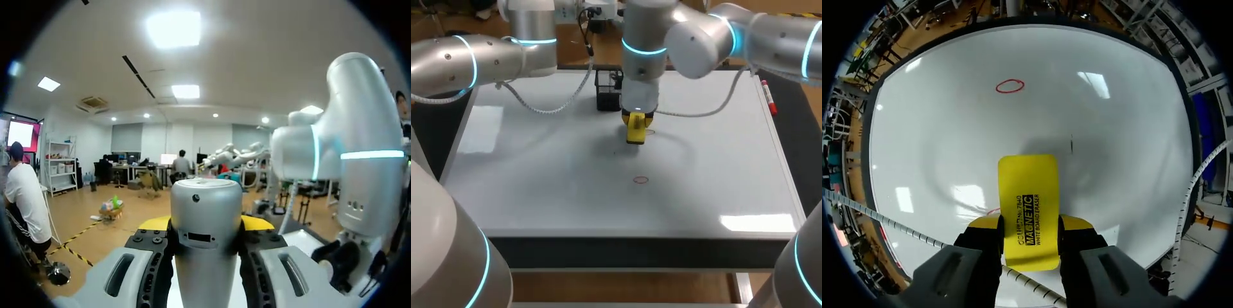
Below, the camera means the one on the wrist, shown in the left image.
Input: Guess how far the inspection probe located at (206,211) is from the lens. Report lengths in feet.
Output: 0.2
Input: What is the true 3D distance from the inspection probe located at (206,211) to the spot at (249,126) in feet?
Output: 17.5
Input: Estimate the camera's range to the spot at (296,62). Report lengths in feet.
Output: 4.7
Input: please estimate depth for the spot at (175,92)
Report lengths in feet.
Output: 9.4
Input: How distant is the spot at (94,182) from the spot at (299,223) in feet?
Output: 16.1
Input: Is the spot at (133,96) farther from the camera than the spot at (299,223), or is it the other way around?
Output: spot at (133,96)
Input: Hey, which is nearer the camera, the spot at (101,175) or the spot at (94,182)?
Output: spot at (94,182)
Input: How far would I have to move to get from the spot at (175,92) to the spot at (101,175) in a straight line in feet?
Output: 13.3
